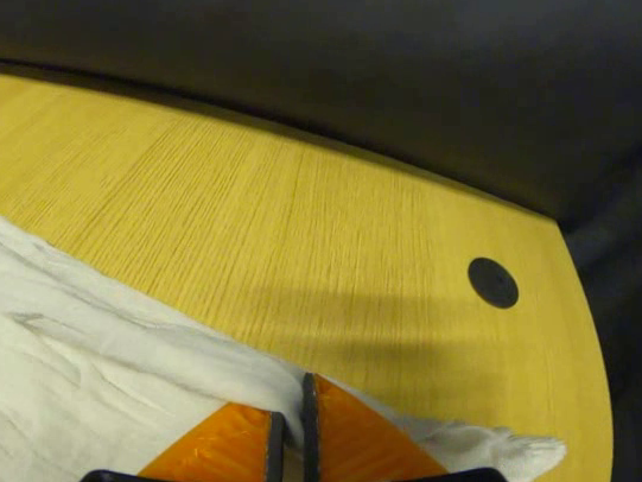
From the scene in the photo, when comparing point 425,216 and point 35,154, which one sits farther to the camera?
point 425,216

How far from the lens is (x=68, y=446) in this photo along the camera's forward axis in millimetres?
108

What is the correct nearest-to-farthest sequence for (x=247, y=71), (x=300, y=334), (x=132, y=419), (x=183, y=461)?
(x=183, y=461)
(x=132, y=419)
(x=300, y=334)
(x=247, y=71)

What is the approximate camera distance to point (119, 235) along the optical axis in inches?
8.99

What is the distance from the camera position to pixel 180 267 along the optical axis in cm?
22.8

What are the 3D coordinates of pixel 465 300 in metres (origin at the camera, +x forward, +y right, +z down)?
(0.284, 0.115, 0.055)

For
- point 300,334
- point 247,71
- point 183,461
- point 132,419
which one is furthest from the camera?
point 247,71

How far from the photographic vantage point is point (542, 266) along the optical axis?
349mm

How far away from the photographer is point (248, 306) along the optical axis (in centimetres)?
22.5

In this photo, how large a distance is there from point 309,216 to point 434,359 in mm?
154

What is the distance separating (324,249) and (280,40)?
0.20 meters

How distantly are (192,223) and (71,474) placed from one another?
199 millimetres

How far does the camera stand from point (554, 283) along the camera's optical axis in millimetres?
337

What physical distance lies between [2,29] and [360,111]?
418 millimetres

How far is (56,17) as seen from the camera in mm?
244

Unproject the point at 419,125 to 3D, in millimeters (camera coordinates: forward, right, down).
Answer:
(337, 95, -123)

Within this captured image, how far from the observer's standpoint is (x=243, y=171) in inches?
12.32

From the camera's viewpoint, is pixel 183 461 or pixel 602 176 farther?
pixel 602 176

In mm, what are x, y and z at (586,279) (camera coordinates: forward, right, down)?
(453, 388, 69)

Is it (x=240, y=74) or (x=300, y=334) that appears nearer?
(x=300, y=334)

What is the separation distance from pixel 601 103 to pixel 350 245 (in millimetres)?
303

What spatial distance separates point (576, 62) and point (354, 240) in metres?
0.28

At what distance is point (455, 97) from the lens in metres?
0.30
